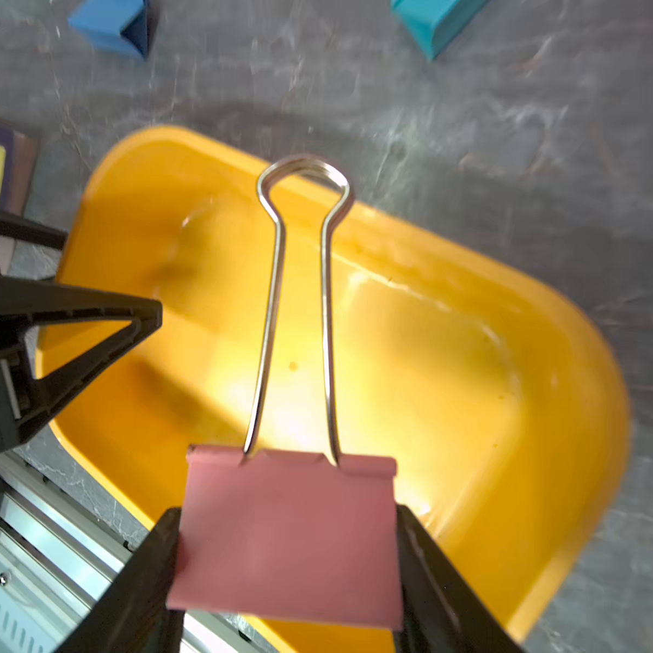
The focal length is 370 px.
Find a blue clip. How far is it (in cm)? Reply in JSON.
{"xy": [110, 21], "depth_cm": 24.6}
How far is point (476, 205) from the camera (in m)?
0.18
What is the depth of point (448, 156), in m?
0.19
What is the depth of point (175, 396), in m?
0.25
